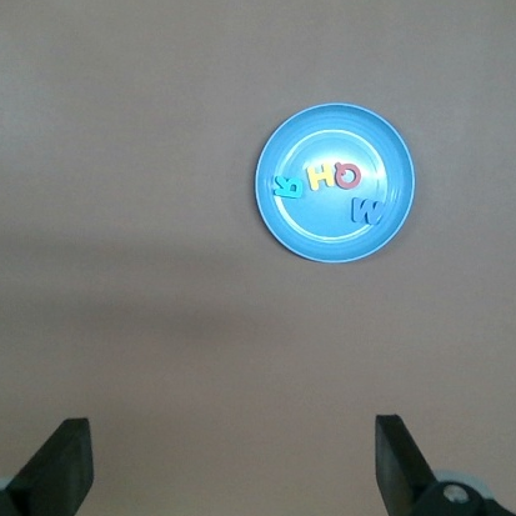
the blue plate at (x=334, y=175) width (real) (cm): 19.7
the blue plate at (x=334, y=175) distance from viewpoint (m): 0.615
